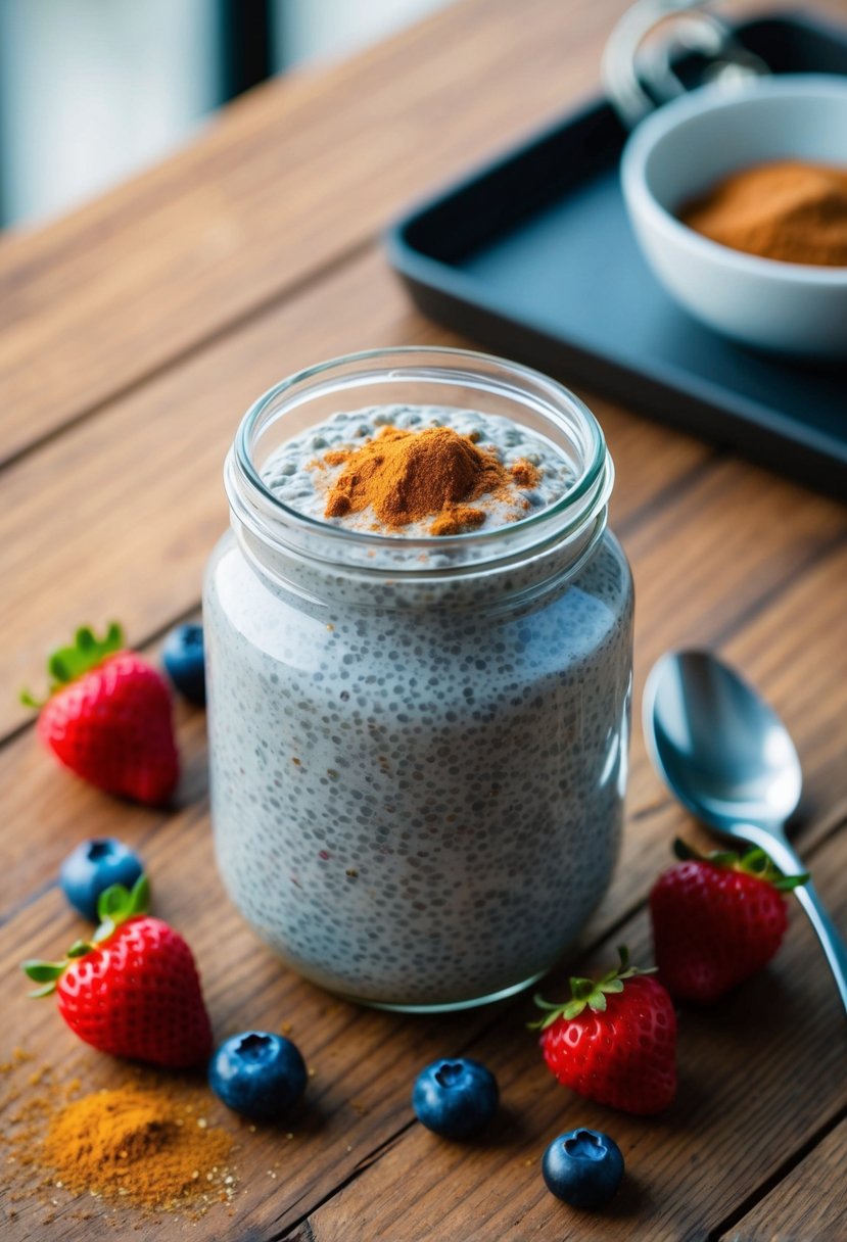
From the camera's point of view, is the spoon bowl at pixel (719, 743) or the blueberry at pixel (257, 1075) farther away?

spoon bowl

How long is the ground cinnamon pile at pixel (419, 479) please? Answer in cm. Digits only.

3.6

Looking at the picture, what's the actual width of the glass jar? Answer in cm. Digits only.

7.5

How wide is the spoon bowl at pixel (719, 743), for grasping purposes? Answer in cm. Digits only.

2.7

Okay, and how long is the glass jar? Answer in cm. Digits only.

11.8

